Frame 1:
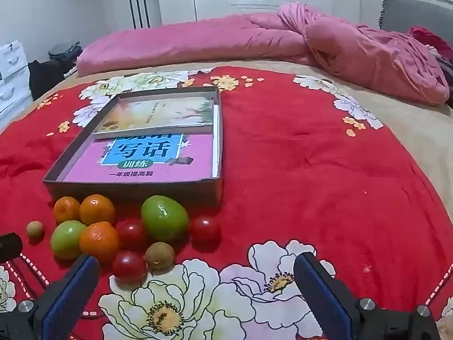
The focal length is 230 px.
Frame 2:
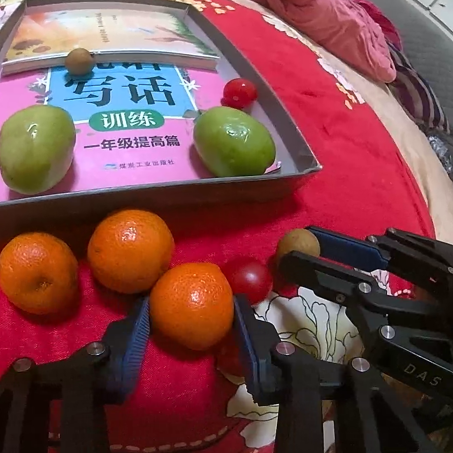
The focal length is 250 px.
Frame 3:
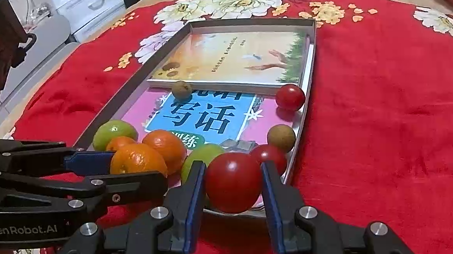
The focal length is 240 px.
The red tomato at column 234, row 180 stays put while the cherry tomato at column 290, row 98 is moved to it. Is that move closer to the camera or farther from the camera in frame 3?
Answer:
Closer
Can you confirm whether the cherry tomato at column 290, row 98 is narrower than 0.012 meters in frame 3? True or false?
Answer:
False
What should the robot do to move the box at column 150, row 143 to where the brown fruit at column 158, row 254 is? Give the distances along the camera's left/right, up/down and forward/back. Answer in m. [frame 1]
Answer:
Right: 0.038 meters, down: 0.129 meters and back: 0.149 meters
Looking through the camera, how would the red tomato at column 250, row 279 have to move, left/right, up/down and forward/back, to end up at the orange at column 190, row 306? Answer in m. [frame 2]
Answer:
Left: 0.030 meters, down: 0.007 meters and back: 0.025 meters
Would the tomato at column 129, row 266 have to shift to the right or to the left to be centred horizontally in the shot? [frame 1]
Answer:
Right
